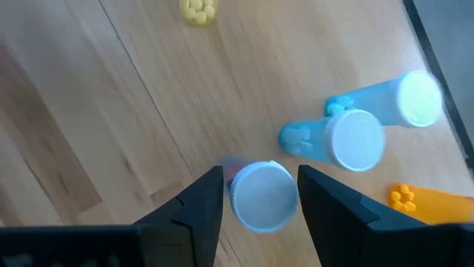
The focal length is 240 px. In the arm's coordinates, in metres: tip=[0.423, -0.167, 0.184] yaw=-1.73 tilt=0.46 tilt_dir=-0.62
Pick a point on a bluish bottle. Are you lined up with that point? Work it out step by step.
Bluish bottle: pixel (261, 195)
Where the gripper would land: (265, 174)
Offset right in the image ≈ -0.006 m
Offset up in the image ≈ -0.007 m
Image right, in the arm's axes = (cos(yaw), sin(yaw)) = (cos(-1.73), sin(-1.73)) = (-0.159, -0.987)
Image up, in the arm's axes = (-sin(yaw), cos(yaw)) = (0.987, -0.159)
Move = offset right * image right + offset up * image up = -0.006 * (-0.159, -0.987) + (-0.007) * (0.987, -0.159) = (-0.006, 0.007) m
Target = tip + move = (0.423, -0.167) + (-0.006, 0.007) = (0.417, -0.160) m
Length of the move = sqrt((-0.006)^2 + 0.007^2) = 0.009 m
Lined up (within 0.02 m)? 0.009 < 0.02, so yes
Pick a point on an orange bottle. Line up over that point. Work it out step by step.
Orange bottle: pixel (433, 200)
Where the gripper would land: (265, 174)
Offset right in the image ≈ 0.121 m
Offset up in the image ≈ -0.024 m
Image right, in the arm's axes = (cos(yaw), sin(yaw)) = (cos(-1.73), sin(-1.73)) = (-0.159, -0.987)
Image up, in the arm's axes = (-sin(yaw), cos(yaw)) = (0.987, -0.159)
Move = offset right * image right + offset up * image up = 0.121 * (-0.159, -0.987) + (-0.024) * (0.987, -0.159) = (-0.043, -0.116) m
Target = tip + move = (0.423, -0.167) + (-0.043, -0.116) = (0.380, -0.283) m
Length of the move = sqrt((-0.043)^2 + (-0.116)^2) = 0.124 m
Lined up to begin with (within 0.02 m)? 0.124 >= 0.02, so no
